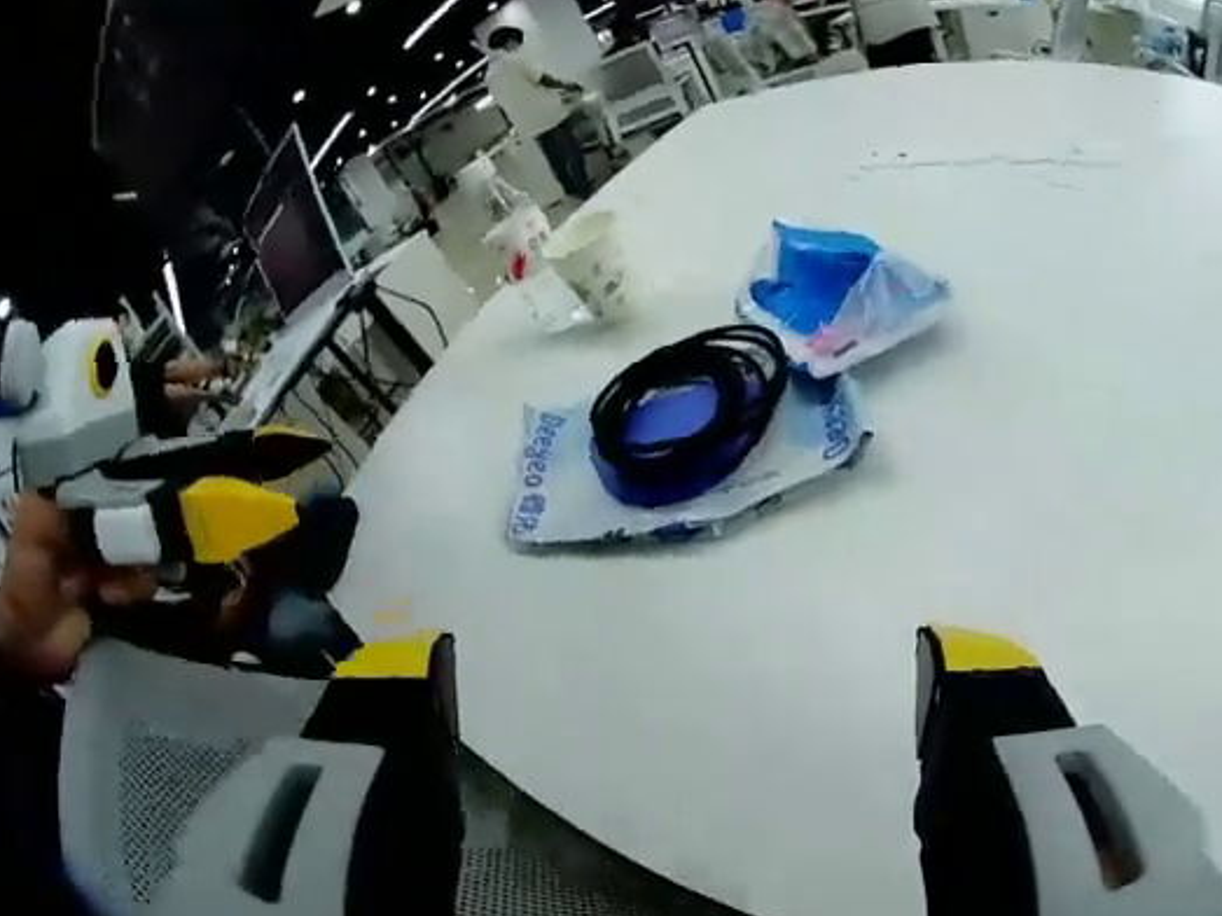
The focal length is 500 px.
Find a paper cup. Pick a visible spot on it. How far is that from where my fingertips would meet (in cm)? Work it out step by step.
Where the fingertips would meet: pixel (721, 629), depth: about 12.8 cm
Paper cup: pixel (587, 260), depth: about 35.3 cm
Ahead = object depth - fingertip depth = 35.3 - 12.8 = 22.5 cm
Right of the fingertips: about -8.1 cm
Down from the fingertips: about -18.1 cm
Total distance = sqrt(ahead^2 + right^2 + down^2) = sqrt(22.5^2 + (-8.1)^2 + (-18.1)^2) = 30.0 cm
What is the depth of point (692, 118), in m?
0.919
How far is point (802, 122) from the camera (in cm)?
61.3
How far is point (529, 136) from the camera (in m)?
2.794
